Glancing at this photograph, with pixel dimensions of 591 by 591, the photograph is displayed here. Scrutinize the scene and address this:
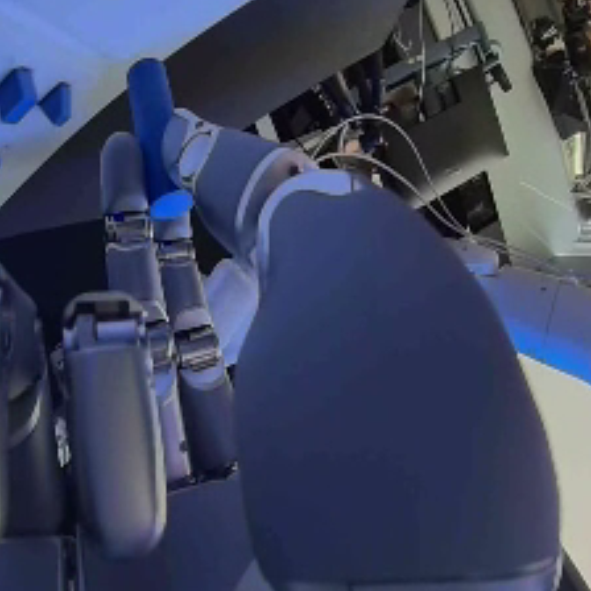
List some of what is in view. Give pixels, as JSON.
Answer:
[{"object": "peg", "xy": [154, 117]}]

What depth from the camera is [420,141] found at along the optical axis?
1.403m

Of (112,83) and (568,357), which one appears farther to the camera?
(568,357)

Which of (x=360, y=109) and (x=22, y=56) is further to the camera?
(x=360, y=109)

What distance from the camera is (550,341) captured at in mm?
381

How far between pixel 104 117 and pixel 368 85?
1.969 ft

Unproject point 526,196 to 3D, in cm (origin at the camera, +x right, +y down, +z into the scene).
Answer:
(219.1, -70.6, 292.0)

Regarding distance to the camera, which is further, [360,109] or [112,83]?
[360,109]

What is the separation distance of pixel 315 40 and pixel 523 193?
3.317m

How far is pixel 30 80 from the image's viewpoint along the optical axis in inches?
5.65

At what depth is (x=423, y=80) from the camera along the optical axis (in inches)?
53.51

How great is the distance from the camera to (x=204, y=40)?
0.266 metres

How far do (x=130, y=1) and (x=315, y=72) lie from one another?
0.438 metres

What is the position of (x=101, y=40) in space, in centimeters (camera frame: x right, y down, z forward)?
(-11.5, -12.3, 17.0)

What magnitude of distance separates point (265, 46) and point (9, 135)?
10.46 inches

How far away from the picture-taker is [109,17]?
155 millimetres

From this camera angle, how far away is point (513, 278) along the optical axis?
0.428 meters

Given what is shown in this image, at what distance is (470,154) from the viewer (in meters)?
1.392
